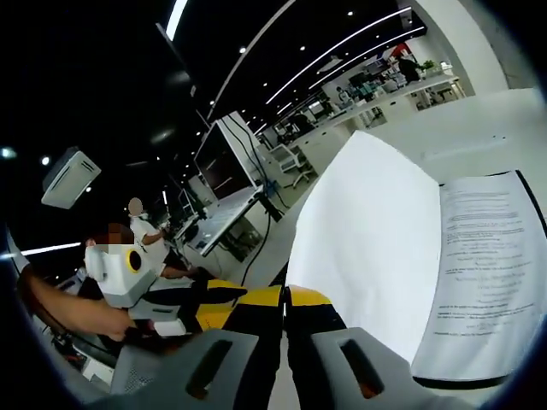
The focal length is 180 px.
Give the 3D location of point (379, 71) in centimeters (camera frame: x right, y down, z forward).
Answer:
(252.2, -353.1, 309.1)

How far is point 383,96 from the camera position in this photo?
2.134 meters

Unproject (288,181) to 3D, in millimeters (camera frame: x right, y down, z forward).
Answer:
(154, -539, 3524)

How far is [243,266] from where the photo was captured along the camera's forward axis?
0.492m

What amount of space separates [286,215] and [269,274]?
0.884 ft

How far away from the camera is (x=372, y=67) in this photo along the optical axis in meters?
3.140

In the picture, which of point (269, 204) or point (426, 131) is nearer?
point (426, 131)

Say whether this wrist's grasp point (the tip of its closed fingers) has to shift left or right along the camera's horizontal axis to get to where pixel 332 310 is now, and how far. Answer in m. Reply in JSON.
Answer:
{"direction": "right", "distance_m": 0.022}

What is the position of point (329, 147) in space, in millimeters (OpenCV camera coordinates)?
(713, -900, 2467)

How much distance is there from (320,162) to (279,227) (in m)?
2.411

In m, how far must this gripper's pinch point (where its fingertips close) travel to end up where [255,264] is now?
0.349

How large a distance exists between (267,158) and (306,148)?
1.012 m

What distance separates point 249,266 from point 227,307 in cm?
30.2

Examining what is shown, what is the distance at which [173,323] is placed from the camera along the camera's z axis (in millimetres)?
128

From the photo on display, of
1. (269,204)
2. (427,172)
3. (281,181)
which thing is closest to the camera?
(427,172)

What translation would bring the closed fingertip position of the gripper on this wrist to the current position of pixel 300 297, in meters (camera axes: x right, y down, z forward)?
(0.007, -0.012, -0.033)

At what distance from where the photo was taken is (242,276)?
1.469 feet

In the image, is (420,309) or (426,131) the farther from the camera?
(426,131)

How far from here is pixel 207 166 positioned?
2.157ft

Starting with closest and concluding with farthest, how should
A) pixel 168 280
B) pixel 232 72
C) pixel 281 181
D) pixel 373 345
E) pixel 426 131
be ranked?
1. pixel 373 345
2. pixel 168 280
3. pixel 426 131
4. pixel 232 72
5. pixel 281 181

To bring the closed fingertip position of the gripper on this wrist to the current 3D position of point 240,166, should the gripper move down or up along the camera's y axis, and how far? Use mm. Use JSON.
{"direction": "up", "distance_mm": 182}

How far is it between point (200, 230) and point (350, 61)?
265.74 inches

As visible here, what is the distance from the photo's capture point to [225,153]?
1.686ft

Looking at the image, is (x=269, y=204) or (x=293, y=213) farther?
(x=269, y=204)

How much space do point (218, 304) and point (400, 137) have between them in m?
0.733

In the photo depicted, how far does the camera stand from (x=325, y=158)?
8.697ft

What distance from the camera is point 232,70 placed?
98.50 inches
